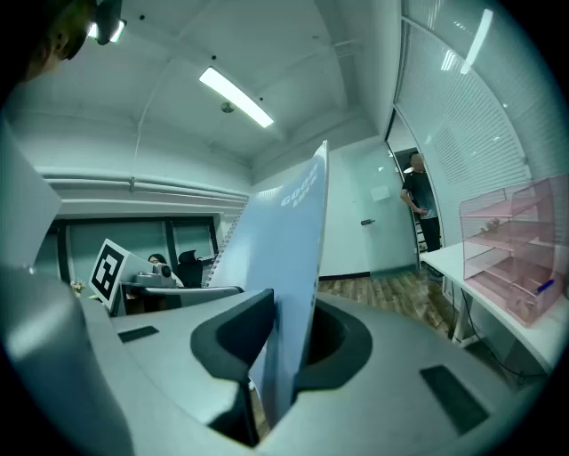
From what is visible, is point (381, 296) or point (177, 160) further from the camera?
point (177, 160)

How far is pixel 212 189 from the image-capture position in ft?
6.733

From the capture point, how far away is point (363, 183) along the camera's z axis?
6.878 ft

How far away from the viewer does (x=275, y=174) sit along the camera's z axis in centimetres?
302.0

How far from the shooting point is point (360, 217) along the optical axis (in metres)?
2.133

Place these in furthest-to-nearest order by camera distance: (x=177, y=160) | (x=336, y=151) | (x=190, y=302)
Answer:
(x=336, y=151) > (x=177, y=160) > (x=190, y=302)

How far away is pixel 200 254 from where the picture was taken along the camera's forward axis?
2.228m

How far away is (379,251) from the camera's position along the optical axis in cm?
197.4

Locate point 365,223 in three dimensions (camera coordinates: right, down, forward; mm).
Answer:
(1350, -15, 2033)

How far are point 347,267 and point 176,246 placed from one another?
300.4cm

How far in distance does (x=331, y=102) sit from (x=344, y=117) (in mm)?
410

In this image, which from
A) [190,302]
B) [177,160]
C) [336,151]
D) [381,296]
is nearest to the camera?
[190,302]

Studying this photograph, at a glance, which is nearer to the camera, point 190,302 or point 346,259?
point 190,302

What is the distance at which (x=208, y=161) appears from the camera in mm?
2342

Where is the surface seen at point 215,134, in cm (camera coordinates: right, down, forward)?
(-134.8, -175.5, 216.0)

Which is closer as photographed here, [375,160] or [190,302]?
[190,302]

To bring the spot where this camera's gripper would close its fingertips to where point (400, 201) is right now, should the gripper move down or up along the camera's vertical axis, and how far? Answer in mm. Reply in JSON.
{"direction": "up", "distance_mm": 437}

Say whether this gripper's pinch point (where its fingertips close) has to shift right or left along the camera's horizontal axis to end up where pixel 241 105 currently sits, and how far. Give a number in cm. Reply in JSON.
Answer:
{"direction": "left", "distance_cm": 53.5}

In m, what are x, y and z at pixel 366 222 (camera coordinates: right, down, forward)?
(1.360, -0.045, 2.022)

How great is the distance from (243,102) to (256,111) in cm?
23.8

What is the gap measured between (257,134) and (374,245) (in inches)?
126.89

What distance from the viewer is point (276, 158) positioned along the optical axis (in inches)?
117.73

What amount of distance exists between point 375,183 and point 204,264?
333.3 centimetres

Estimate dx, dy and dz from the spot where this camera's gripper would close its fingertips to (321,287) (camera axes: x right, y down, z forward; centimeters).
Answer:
(66.7, 106.8, 213.5)

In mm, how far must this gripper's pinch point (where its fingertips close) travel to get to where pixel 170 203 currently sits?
2267

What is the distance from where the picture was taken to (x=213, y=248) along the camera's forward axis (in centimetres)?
248.0

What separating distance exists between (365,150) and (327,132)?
2.956 ft
